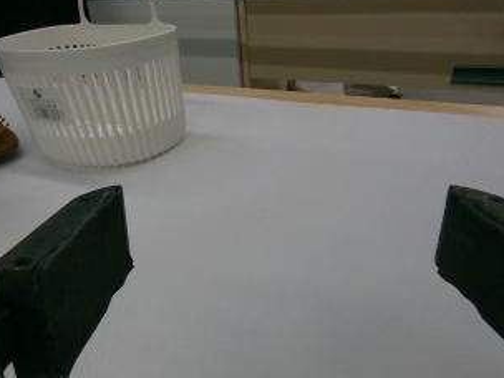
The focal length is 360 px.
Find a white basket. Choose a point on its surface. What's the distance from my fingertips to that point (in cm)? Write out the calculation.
Where the fingertips would meet: pixel (277, 200), depth ≈ 11.2 cm
White basket: pixel (93, 75), depth ≈ 26.7 cm
Ahead = object depth − fingertip depth = 26.7 − 11.2 = 15.5 cm
Right of the fingertips ≈ -12.5 cm
Down from the fingertips ≈ -8.4 cm
Total distance = √(ahead² + right² + down²) = √(15.5² + (-12.5)² + (-8.4)²) = 21.6 cm
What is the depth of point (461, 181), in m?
0.260
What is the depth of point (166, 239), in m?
0.225
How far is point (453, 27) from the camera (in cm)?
118.2
